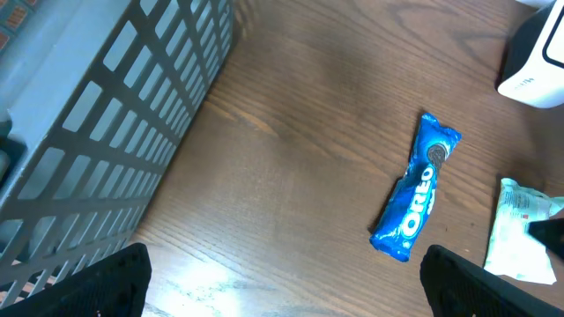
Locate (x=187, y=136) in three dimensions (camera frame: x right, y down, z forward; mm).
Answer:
(-125, -29, 369)

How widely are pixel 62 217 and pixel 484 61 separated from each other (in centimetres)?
54.5

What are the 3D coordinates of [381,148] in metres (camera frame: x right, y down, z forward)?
(0.133, -0.015, 0.393)

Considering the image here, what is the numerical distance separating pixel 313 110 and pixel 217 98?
0.130 metres

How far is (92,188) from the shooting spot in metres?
0.200

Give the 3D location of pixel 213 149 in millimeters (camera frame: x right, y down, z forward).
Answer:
(-91, -13, 370)

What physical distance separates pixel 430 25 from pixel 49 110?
1.585 ft

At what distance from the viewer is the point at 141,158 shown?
10.26 inches

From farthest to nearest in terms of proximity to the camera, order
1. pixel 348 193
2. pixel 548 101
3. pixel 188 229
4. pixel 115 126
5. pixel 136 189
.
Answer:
pixel 548 101, pixel 348 193, pixel 188 229, pixel 136 189, pixel 115 126

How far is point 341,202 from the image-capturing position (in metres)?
0.377

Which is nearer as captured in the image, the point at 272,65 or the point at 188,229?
the point at 188,229

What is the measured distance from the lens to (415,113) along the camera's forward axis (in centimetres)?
40.6

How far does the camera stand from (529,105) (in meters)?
0.427

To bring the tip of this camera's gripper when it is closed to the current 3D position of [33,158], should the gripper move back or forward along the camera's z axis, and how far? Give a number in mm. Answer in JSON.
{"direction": "forward", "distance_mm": 30}

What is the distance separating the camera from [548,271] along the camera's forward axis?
389mm

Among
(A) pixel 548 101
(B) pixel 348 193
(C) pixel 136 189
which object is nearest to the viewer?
(C) pixel 136 189

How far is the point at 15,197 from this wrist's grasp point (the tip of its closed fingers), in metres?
0.129

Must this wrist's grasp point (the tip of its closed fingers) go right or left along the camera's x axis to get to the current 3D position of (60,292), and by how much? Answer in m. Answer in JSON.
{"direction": "left", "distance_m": 0.049}

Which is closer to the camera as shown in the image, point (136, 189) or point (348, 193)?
point (136, 189)

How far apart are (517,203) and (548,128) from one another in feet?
0.454

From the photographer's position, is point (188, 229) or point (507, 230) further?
point (507, 230)

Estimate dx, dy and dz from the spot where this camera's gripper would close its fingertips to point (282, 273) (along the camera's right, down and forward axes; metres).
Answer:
(-0.001, 0.108, 0.260)

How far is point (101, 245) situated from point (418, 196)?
341 millimetres

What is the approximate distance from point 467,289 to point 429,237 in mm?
348

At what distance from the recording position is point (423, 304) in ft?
1.204

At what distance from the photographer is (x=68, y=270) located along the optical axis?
22.0cm

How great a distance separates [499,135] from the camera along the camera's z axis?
1.360 ft
